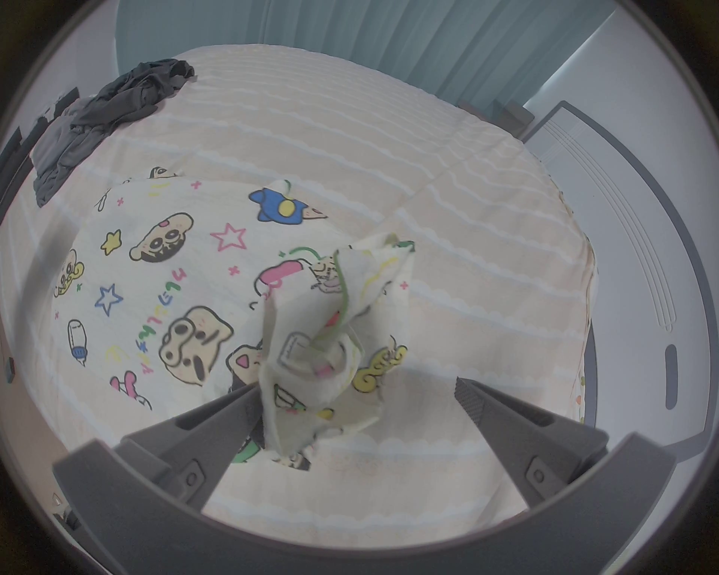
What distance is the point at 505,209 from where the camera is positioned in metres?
0.297

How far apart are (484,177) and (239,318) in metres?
0.483

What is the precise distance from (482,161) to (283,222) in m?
0.482

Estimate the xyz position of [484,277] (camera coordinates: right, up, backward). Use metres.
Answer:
(0.170, 0.015, -0.236)

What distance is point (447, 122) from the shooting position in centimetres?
47.1

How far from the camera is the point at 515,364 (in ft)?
0.658

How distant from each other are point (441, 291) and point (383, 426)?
0.486ft

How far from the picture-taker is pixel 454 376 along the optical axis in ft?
0.577

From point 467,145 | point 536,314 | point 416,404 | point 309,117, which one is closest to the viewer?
point 416,404

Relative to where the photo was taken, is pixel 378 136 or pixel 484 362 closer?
pixel 484 362

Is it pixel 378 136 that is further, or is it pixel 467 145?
pixel 467 145

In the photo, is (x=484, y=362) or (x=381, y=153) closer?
(x=484, y=362)

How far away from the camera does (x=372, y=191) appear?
22.9 centimetres

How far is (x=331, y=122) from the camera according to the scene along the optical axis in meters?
0.270

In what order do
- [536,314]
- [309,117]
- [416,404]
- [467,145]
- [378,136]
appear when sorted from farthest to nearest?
[467,145] → [378,136] → [309,117] → [536,314] → [416,404]

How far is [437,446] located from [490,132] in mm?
796

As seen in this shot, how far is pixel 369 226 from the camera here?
0.205 m

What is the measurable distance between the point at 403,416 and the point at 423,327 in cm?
8.5

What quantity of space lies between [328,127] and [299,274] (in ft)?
0.952

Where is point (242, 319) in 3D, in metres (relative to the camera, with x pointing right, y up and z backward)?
(-0.070, -0.019, -0.106)

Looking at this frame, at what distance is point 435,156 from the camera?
12.84 inches

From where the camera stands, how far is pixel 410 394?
0.157 meters

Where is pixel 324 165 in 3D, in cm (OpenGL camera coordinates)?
(-4.3, 15.6, -22.2)
